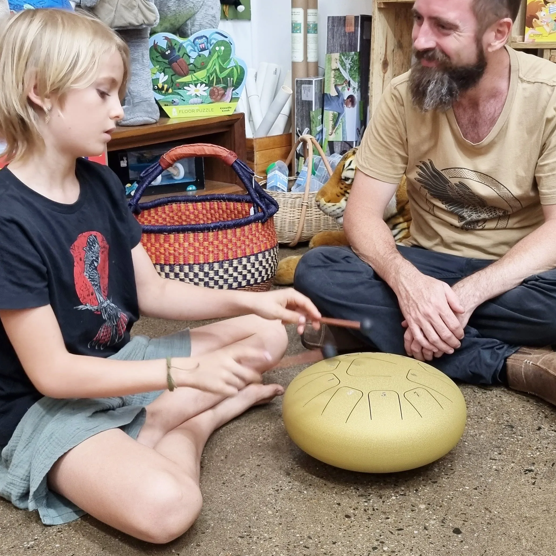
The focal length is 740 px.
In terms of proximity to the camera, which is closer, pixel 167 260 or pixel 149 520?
pixel 149 520

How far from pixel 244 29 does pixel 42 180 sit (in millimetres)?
2318

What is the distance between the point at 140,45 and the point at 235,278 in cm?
99

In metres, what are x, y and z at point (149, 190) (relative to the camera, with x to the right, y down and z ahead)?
(-0.47, -0.32, 2.70)

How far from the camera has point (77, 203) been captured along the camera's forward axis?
1.17 meters

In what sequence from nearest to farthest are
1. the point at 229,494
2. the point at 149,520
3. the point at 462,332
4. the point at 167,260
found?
1. the point at 149,520
2. the point at 229,494
3. the point at 462,332
4. the point at 167,260

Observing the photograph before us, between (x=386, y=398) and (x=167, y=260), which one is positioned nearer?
(x=386, y=398)

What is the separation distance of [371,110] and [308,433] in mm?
1760

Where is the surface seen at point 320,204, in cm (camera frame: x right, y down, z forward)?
(13, -23, 227)

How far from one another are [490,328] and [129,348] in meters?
0.73

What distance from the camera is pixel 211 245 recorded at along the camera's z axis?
1891 mm

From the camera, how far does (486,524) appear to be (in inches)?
44.3

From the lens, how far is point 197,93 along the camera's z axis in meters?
2.64

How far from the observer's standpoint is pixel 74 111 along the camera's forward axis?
3.54ft

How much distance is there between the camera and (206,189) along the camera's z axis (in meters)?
2.82

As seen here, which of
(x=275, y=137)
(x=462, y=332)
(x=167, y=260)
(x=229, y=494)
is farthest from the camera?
(x=275, y=137)

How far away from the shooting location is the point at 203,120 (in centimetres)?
262

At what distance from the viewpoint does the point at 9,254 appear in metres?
1.04

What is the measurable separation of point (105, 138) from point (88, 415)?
1.39 ft

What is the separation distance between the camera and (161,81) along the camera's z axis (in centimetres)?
258

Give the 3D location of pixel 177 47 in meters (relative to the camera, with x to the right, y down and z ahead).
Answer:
(-0.36, -0.83, 2.60)

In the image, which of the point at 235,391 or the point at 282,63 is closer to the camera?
the point at 235,391

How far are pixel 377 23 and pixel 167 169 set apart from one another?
3.02 feet
